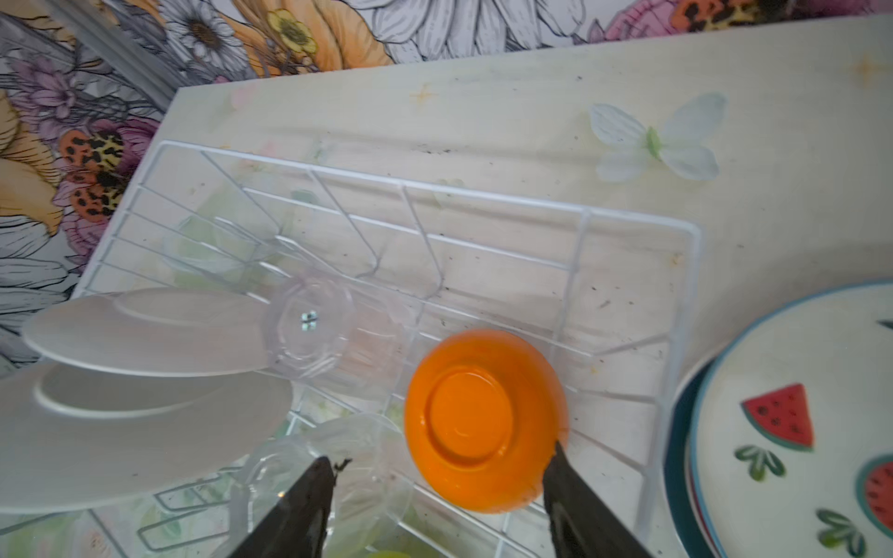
<question>Is the watermelon-print plate at 792,433 positioned to the right of the end effector? Write 1 for yes and 0 for no.</question>
<answer>1</answer>
<question>Does shifting the gripper rightward move it away from the white butterfly motif at 671,144? Write 1 for yes and 0 for no.</question>
<answer>0</answer>
<question>If the robot picked up the white butterfly motif at 671,144 and set it down at the watermelon-print plate at 792,433, would the object move farther from the camera or closer to the camera?</question>
<answer>closer</answer>
<question>quick one: in the image, would the watermelon-print plate at 792,433 go down or up to get to the white butterfly motif at 671,144?</question>
<answer>up</answer>
